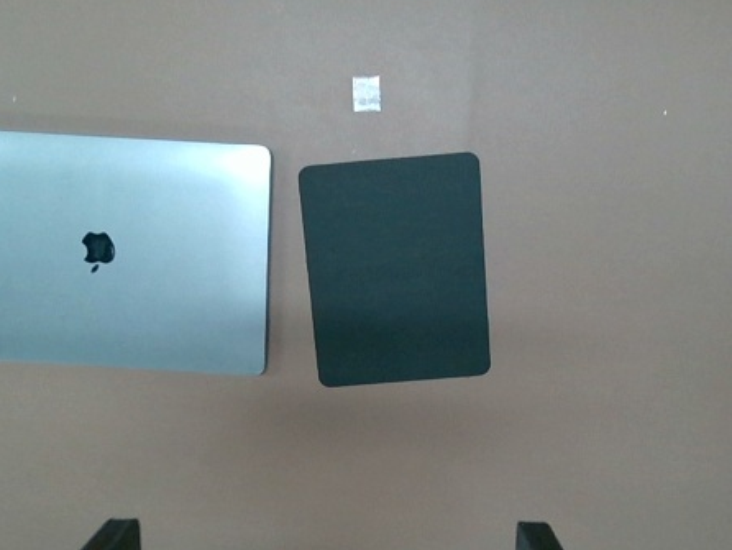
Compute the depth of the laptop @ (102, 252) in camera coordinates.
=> 57.8 centimetres
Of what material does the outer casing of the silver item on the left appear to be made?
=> Metal, apparently aluminium
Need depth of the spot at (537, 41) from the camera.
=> 56.1 centimetres
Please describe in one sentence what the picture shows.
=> A closed silver laptop with an apple-shaped logo lies beside a dark, flat rectangular pad with rounded corners on a brownish surface, with a small pale square above the pad.
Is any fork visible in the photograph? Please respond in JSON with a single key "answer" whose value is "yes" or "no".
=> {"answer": "no"}
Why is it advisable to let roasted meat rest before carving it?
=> Resting helps the meat retain its juices when it is cut.
